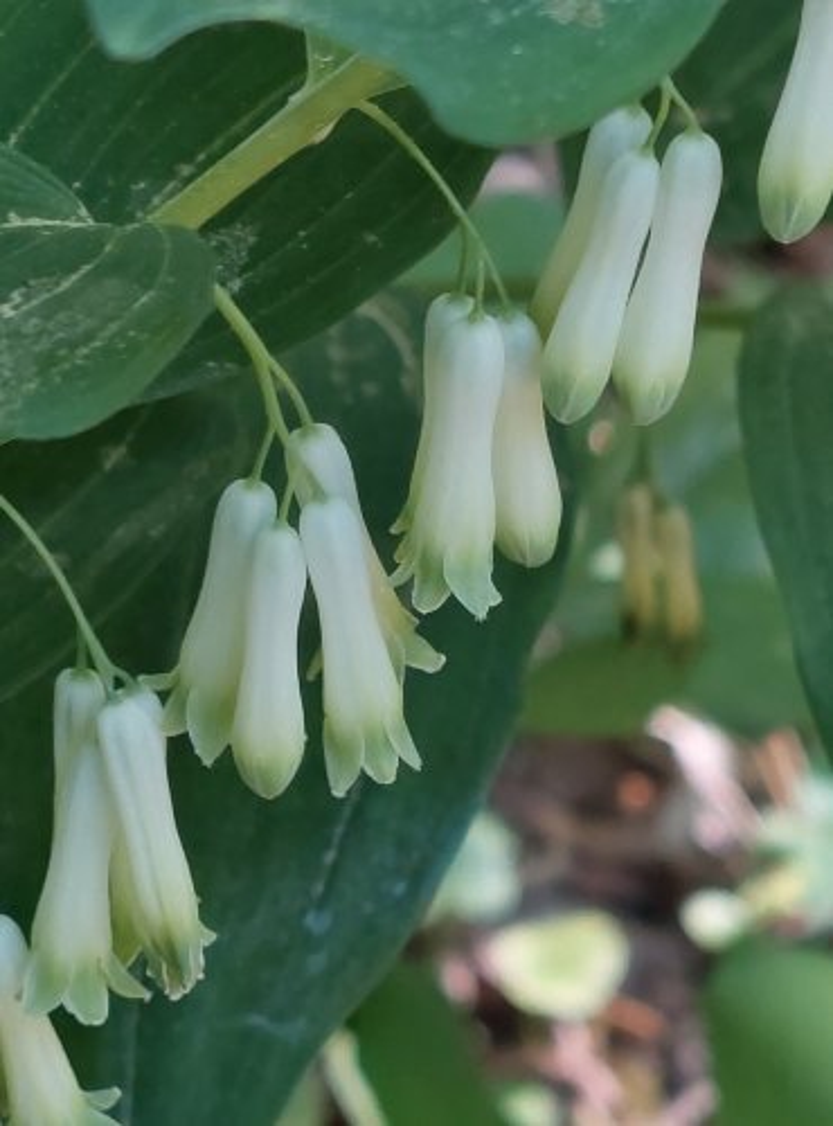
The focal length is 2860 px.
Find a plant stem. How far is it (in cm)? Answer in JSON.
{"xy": [273, 143], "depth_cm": 18.2}
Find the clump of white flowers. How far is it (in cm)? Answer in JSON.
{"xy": [622, 275], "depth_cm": 18.5}
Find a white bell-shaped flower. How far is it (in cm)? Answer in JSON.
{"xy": [77, 868], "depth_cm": 19.0}
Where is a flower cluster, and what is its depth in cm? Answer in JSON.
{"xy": [269, 631], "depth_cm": 18.6}
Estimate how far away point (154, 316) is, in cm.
17.5
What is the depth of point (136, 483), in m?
0.222
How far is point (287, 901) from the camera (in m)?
0.228
